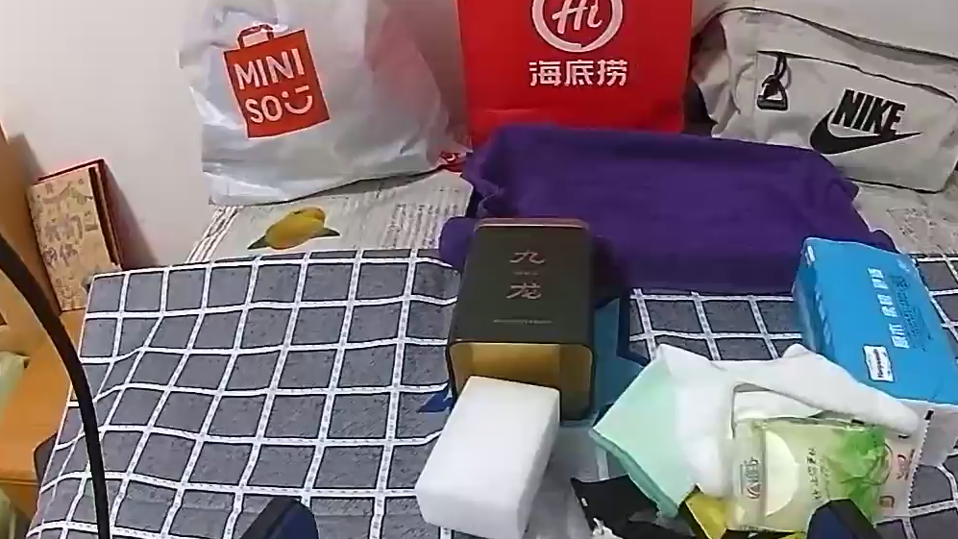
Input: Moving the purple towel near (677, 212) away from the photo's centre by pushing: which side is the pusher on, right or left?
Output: Left
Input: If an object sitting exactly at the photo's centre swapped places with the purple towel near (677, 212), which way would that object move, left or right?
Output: Right
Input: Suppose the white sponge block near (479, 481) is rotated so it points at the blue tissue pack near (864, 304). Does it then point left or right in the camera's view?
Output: Right
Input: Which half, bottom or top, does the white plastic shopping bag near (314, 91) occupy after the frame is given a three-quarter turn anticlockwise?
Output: Top
